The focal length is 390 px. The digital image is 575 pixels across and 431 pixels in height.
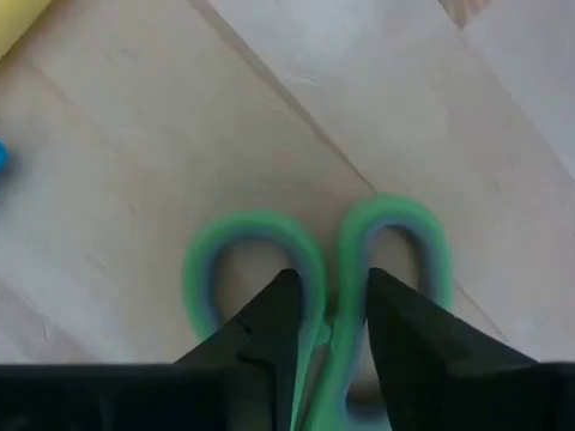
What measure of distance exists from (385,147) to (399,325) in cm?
4.9

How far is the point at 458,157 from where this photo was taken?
10.5 centimetres

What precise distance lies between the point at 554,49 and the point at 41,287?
15.4 centimetres

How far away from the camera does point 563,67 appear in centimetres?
10.1

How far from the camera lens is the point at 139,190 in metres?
0.106

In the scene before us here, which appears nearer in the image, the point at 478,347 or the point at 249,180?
the point at 478,347

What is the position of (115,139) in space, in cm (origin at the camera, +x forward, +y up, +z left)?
(10.3, 2.0, 4.5)

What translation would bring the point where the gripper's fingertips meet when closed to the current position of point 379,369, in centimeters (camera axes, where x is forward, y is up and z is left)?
(-2.1, -1.6, -0.9)

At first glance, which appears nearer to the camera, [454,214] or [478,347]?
[478,347]

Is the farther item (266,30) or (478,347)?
(266,30)

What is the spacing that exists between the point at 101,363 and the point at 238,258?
0.054 metres

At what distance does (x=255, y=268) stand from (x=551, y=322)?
9.0 centimetres

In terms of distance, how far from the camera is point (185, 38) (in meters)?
0.098

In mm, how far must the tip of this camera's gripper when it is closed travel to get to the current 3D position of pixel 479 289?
44

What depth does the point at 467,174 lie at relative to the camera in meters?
0.106

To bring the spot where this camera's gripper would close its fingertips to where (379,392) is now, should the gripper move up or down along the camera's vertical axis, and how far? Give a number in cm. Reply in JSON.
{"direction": "down", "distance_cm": 3.4}

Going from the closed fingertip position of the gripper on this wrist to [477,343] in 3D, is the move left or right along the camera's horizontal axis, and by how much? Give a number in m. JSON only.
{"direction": "right", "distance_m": 0.020}

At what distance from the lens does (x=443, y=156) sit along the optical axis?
0.344 ft

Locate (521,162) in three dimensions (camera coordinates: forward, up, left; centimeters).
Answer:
(10.5, 1.5, -6.4)

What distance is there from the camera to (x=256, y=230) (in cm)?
10.4

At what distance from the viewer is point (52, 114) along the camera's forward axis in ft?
0.333

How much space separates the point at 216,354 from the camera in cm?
6.1

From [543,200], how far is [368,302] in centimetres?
5.9

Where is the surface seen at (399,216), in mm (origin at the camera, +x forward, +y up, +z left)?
(102, 0, -29)

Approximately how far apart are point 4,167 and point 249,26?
0.245ft
